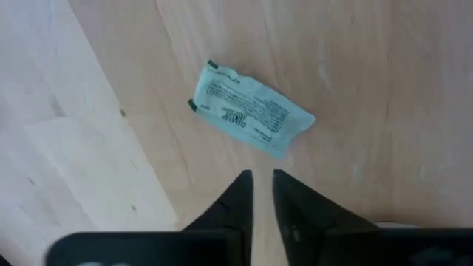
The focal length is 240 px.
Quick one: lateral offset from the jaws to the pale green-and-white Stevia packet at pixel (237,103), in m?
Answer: Left 0.011 m.
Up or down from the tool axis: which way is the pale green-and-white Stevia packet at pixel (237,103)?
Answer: Up.
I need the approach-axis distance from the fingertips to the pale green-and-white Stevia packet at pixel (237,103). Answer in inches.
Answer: 1.0 in.
